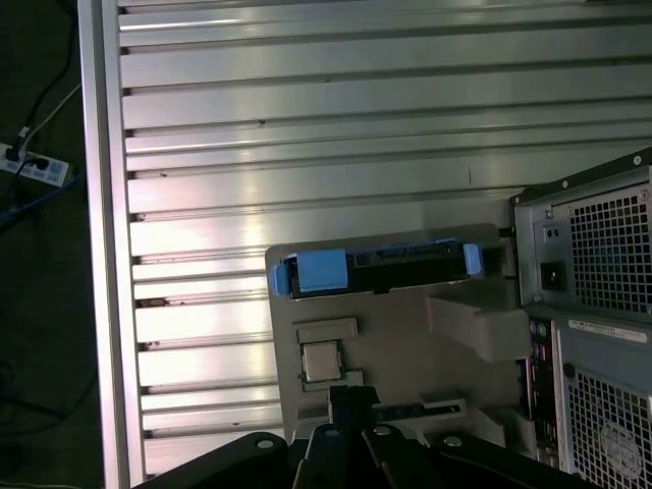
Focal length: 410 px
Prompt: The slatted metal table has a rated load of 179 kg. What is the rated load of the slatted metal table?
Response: The slatted metal table has a rated load of 179 kg.

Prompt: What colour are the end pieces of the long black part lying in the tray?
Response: Light blue

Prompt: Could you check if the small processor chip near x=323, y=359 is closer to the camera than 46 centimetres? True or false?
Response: True.

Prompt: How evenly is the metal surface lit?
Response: It is lit unevenly, with a bright glare on the lower left part and dimmer areas elsewhere.

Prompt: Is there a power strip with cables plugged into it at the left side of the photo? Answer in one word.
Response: Yes

